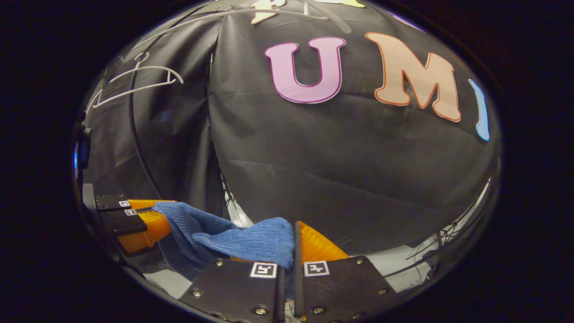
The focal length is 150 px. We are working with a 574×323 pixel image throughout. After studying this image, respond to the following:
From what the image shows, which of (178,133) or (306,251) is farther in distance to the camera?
(178,133)

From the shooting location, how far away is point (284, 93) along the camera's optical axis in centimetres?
42.0

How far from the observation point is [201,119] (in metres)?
0.514

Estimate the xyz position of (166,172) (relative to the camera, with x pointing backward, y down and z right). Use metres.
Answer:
(-0.420, 0.034, -0.484)

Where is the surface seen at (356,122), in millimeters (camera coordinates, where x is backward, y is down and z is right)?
(-365, -140, 198)

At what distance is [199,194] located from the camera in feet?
1.861

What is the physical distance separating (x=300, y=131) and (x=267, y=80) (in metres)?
0.248

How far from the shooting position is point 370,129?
355 mm

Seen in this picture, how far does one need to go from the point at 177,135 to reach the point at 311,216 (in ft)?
2.152

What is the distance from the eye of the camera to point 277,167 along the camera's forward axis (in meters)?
0.514

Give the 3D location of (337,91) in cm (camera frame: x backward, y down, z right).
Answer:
(-35.1, -24.2, 14.3)

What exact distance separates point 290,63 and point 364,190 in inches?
21.57

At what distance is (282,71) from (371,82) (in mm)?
291

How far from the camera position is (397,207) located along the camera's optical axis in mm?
393

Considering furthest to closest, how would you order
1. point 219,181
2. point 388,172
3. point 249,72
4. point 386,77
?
point 219,181
point 249,72
point 388,172
point 386,77

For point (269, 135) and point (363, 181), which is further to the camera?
point (269, 135)

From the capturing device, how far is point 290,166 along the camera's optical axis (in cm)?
49.7

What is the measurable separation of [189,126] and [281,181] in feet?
1.516

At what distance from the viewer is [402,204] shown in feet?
1.263

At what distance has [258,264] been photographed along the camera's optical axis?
66 millimetres

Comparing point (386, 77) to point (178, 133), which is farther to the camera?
point (178, 133)

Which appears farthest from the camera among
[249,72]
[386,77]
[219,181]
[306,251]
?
[219,181]

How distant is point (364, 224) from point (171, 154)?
835mm
